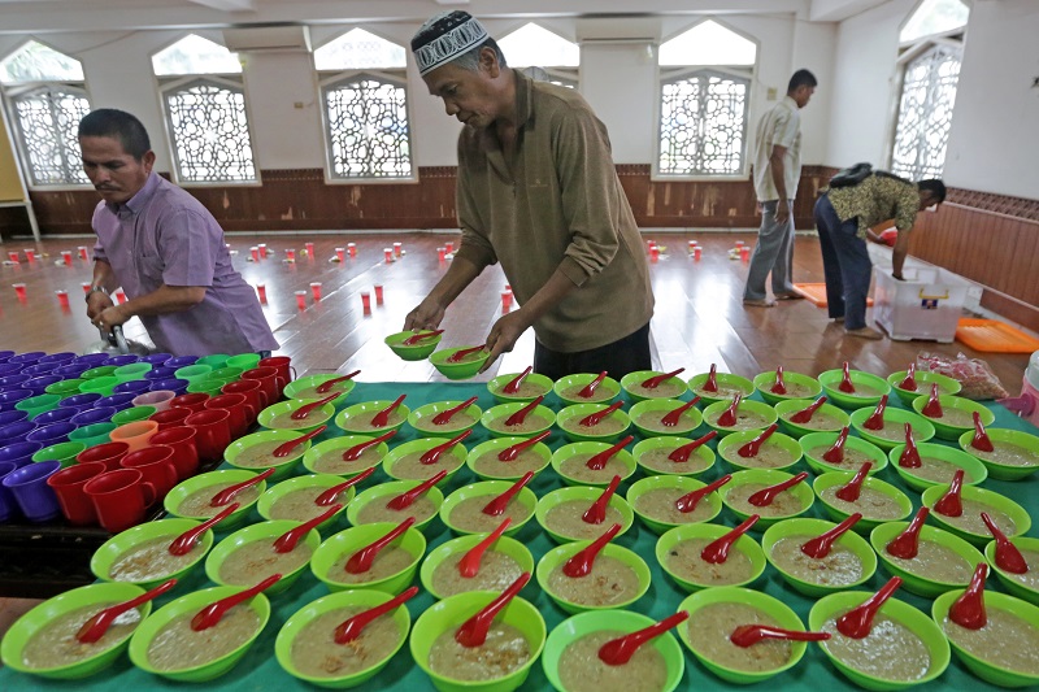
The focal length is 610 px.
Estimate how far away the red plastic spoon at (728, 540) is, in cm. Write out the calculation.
Opposite edges: (703, 559), (759, 517)
Actual span across the line of sight ≈ 10.4 cm
Span in pixels = √((759 − 703)² + (559 − 517)²) = 70 px
Distance from the camera = focal length × actual span / span in pixels = 610 × 10.4 / 70 = 90.6 cm
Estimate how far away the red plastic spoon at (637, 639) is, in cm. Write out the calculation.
Opposite edges: (599, 659), (688, 615)
Actual span across the line of sight ≈ 11.9 cm
Span in pixels = √((688 − 599)² + (659 − 615)²) = 99 px
Distance from the camera = focal length × actual span / span in pixels = 610 × 11.9 / 99 = 73.3 cm
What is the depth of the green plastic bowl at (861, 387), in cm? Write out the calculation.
Opposite edges: (818, 376), (889, 392)
Actual span across the line of sight ≈ 17.6 cm
Span in pixels = √((889 − 818)² + (392 − 376)²) = 73 px
Distance from the camera = focal length × actual span / span in pixels = 610 × 17.6 / 73 = 147.1 cm
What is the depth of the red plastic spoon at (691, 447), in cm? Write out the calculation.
Opposite edges: (668, 459), (717, 433)
Actual span across the line of sight ≈ 10.5 cm
Span in pixels = √((717 − 668)² + (459 − 433)²) = 55 px
Distance from the camera = focal length × actual span / span in pixels = 610 × 10.5 / 55 = 116.5 cm
